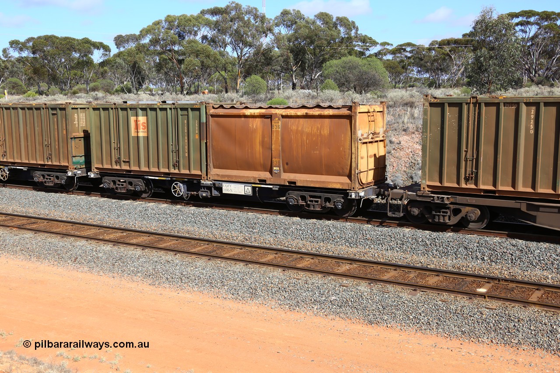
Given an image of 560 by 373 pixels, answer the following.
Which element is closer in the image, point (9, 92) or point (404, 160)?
point (404, 160)

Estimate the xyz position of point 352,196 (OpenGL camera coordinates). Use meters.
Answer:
(1.91, -0.25, -13.70)

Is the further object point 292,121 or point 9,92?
point 9,92

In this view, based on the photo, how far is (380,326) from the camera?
8.16 m

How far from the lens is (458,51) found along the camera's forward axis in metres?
60.8

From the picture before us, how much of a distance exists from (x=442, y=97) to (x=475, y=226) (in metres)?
3.21

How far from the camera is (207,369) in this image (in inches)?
269

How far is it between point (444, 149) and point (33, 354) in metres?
9.59

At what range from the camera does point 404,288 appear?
947 centimetres

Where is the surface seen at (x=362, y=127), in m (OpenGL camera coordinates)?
(2.22, 1.57, -13.94)

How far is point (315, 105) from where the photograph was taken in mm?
14352

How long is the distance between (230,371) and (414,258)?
5789 millimetres

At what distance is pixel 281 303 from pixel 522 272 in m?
4.89

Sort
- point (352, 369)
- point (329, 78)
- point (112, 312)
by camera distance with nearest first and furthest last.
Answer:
point (352, 369), point (112, 312), point (329, 78)

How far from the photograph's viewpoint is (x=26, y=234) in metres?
13.7

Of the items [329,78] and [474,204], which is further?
[329,78]

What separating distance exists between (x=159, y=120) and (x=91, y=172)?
3680mm

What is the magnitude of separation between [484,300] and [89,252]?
28.1ft

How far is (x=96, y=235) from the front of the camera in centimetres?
1352

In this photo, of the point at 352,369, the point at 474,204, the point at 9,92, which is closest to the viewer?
the point at 352,369

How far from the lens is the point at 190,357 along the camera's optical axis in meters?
7.18

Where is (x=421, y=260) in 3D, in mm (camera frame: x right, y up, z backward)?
(3022, -1588, -11117)

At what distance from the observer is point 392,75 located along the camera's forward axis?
2970 inches
